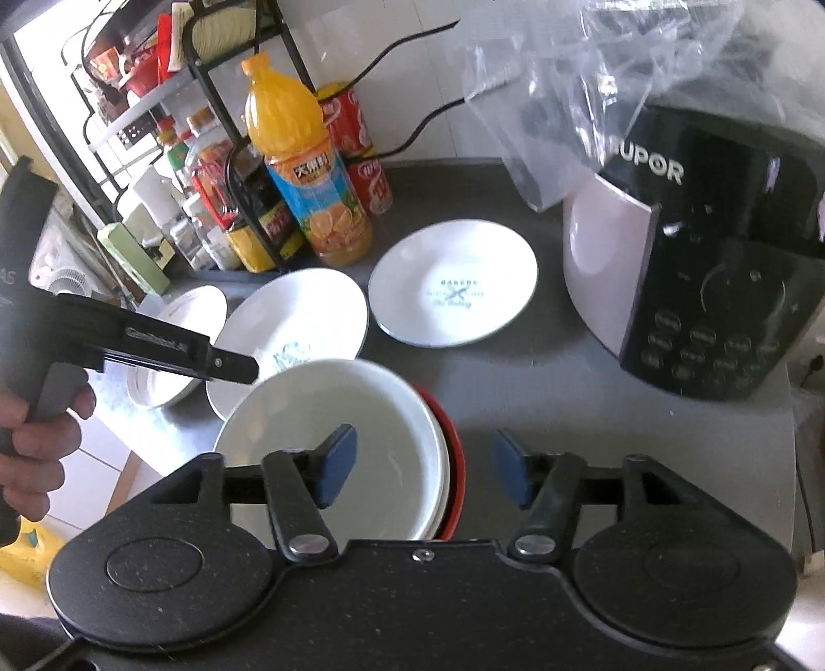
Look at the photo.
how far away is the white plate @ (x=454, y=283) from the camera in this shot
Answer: around 41.2 cm
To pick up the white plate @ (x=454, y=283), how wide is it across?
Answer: around 17.5 cm
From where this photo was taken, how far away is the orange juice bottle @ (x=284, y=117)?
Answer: around 31.7 cm
